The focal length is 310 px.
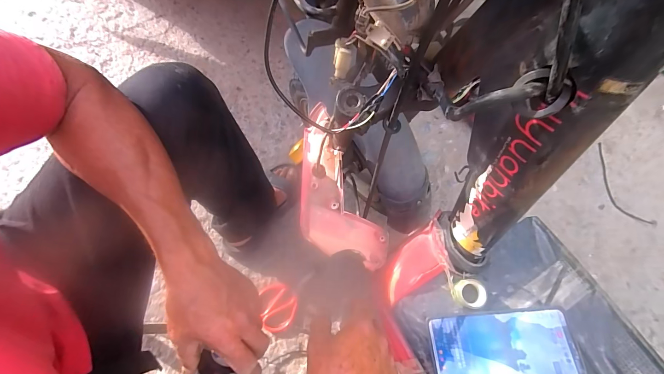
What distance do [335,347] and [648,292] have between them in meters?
0.878

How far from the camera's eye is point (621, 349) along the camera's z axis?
389mm

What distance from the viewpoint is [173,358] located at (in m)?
0.730

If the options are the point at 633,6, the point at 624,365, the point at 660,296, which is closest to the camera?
the point at 633,6

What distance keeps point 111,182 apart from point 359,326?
30.1cm

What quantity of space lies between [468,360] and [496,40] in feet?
1.166

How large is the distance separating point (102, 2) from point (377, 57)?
1.432m

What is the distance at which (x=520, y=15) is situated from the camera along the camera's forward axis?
17.2 centimetres

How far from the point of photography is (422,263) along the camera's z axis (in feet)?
1.389

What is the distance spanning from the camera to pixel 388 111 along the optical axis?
0.311 m

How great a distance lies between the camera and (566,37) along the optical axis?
143 mm

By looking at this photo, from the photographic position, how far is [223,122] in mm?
448

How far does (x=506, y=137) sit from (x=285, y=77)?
35.73 inches

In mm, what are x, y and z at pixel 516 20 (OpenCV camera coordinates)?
(104, -94, 175)

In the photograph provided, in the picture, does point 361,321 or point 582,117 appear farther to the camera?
point 361,321

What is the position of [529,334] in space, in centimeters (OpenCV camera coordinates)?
(23.4, 17.4, 36.7)

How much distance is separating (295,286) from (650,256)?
0.893 meters

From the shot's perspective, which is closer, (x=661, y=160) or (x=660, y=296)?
(x=660, y=296)

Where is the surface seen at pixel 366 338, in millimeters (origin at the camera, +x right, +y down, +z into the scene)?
(36, 156, 319)

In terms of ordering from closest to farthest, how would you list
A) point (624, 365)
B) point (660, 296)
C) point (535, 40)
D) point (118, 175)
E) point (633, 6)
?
point (633, 6)
point (535, 40)
point (118, 175)
point (624, 365)
point (660, 296)

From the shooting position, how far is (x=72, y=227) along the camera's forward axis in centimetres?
39.6

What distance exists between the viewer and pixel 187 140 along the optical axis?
1.410 ft

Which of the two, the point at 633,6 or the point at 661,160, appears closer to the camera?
the point at 633,6
